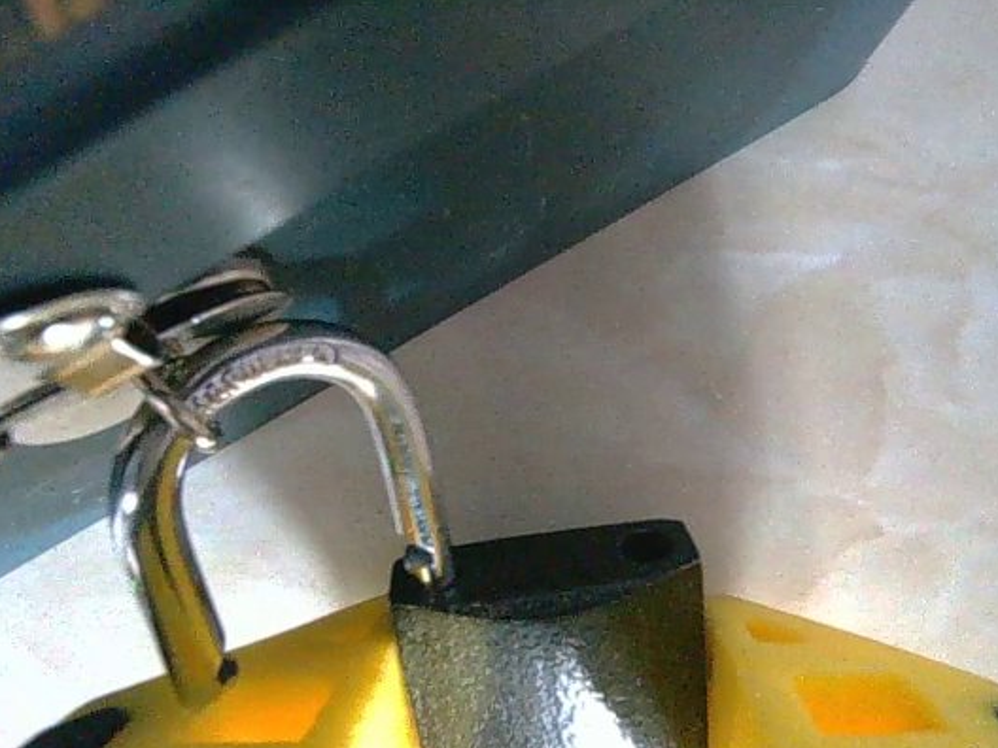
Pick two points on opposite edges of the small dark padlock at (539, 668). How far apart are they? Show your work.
Physical span: about 3.2 cm
Opposite edges: (407, 685), (704, 649)
Apparent span = sqrt((704 - 407)^2 + (685 - 649)^2) = 299 px
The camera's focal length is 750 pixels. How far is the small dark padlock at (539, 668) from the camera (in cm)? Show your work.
Depth = focal length * physical span / apparent span = 750 * 3.2 / 299 = 8.0 cm
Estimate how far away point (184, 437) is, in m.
0.057
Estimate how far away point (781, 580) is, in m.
0.094
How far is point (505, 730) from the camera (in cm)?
7.5
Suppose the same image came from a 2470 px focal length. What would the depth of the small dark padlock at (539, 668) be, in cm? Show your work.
Depth = focal length * physical span / apparent span = 2470 * 3.2 / 299 = 26.4 cm
